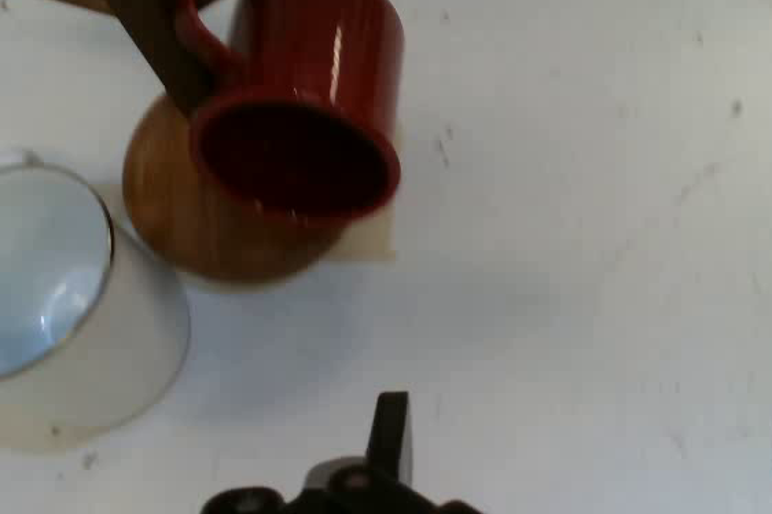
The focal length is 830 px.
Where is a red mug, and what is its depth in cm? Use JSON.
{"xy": [291, 133], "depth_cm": 43.8}
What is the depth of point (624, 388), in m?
0.412
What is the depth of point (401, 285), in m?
0.452
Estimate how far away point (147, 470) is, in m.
0.429
